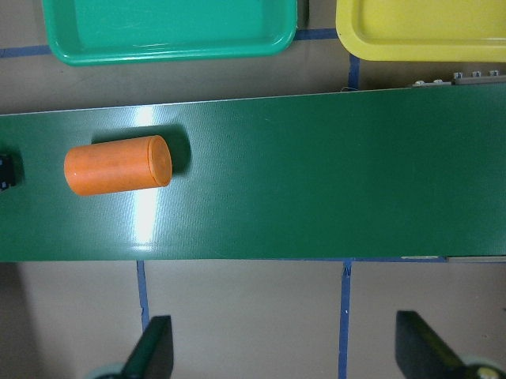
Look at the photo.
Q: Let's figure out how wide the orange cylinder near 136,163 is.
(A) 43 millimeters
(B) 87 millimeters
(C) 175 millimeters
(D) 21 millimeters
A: A
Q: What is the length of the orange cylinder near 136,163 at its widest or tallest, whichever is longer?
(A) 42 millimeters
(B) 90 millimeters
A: B
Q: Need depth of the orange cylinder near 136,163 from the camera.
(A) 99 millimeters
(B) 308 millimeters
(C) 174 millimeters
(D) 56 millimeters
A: B
